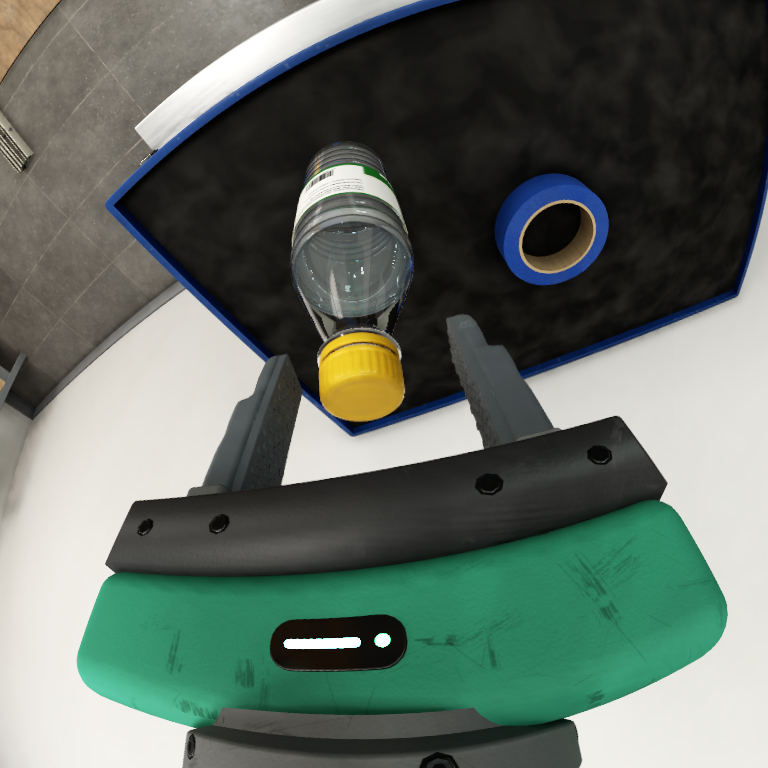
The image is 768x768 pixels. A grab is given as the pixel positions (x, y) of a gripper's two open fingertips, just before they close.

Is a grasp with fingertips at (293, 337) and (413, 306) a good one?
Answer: Yes

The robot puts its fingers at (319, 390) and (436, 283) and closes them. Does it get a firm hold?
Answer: Yes

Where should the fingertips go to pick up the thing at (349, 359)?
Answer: [[290, 344], [423, 332]]

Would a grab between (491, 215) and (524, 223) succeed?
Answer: Yes

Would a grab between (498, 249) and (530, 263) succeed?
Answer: No

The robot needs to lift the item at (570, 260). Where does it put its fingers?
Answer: [[499, 269], [531, 243]]

